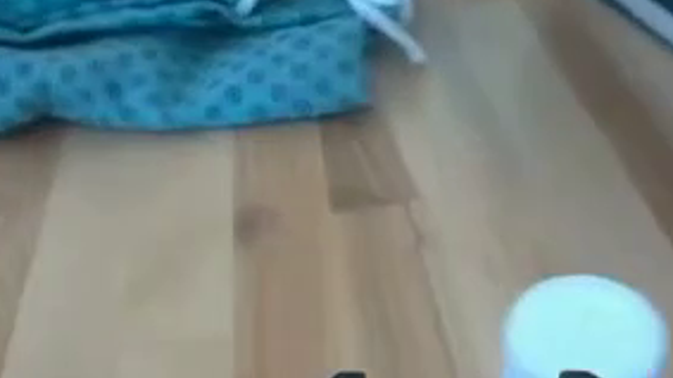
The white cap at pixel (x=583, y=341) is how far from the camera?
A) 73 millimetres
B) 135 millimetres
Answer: B
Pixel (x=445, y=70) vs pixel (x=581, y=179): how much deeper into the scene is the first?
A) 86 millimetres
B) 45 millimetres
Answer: A
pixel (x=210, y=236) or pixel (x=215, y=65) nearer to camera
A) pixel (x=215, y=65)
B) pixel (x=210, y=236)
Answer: B
